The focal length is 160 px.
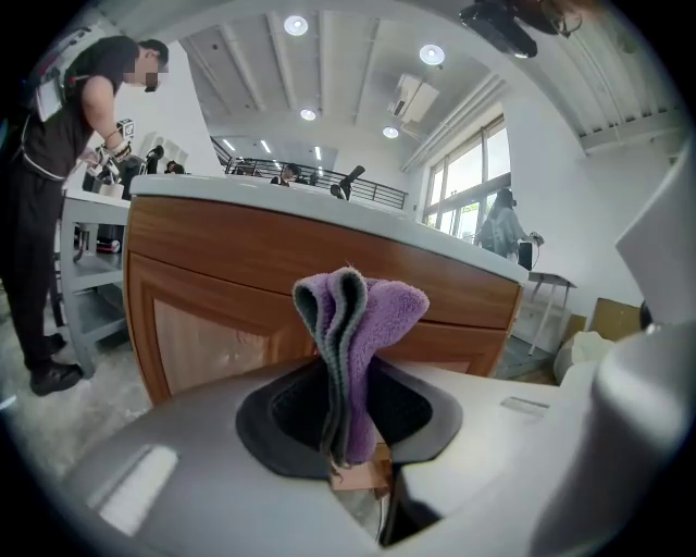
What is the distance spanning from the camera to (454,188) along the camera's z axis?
4.068 meters

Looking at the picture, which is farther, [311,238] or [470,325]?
[470,325]

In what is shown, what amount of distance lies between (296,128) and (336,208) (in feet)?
24.526

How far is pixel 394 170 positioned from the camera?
19.657 feet

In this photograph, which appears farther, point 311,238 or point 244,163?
point 244,163

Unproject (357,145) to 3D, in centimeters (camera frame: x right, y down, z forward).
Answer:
(40.2, -514.0, 550.0)

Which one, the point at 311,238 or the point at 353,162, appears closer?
the point at 311,238

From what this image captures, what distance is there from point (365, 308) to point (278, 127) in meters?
7.669

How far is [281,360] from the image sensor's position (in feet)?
0.513

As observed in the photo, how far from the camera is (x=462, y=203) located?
3.650 m

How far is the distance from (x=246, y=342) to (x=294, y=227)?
128mm

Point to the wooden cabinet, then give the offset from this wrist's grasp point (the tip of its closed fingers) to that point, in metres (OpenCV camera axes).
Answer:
(251, 261), offset (-0.097, -0.066, 0.031)

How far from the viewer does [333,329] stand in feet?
0.274

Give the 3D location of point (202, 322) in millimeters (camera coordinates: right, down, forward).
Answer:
(-158, 52, 142)

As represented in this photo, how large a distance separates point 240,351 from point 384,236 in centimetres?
19.5

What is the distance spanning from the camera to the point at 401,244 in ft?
0.517

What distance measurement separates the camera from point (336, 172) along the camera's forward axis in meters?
5.897

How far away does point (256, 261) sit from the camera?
14.2cm
